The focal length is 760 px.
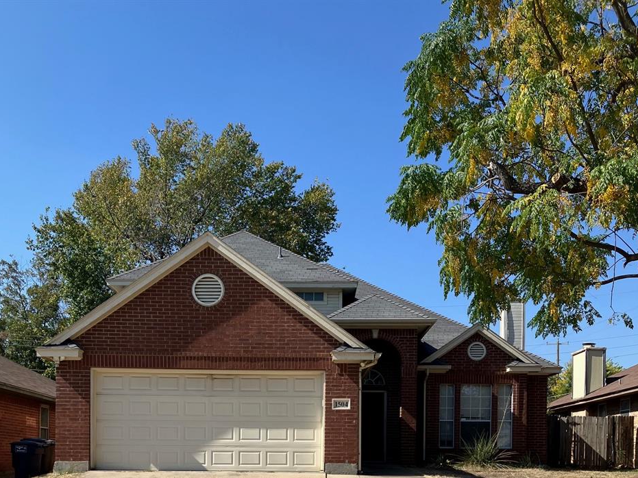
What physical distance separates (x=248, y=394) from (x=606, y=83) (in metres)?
9.75

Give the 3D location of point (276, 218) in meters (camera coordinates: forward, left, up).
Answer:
(43.46, 2.43, 1.19)

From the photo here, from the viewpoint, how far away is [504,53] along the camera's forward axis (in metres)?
16.0

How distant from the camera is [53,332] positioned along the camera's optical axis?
48.8m

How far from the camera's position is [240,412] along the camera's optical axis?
54.7 feet

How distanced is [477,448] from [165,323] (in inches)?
378

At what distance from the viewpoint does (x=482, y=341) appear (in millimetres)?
22051

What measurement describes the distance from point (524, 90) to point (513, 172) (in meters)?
3.20

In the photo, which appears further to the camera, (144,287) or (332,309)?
(332,309)

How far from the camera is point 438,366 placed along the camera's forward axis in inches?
849

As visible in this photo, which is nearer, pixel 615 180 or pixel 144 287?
pixel 615 180

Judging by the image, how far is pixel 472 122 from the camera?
15.3m

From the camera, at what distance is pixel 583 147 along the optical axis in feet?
50.2

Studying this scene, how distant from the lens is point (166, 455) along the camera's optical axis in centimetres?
1644

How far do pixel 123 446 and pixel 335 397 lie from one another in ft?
15.4

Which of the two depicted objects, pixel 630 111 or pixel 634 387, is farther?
pixel 634 387

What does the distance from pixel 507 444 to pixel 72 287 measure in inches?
939

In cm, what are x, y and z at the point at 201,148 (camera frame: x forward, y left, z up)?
(4304, 667, 514)

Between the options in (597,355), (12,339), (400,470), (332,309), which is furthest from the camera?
(12,339)

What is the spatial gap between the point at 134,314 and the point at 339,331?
448cm

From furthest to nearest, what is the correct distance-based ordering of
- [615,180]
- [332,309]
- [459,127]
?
[332,309] > [459,127] > [615,180]

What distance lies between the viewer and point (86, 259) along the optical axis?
38047mm

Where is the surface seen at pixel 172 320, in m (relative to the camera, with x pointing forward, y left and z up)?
(16.61, 3.20, -1.77)
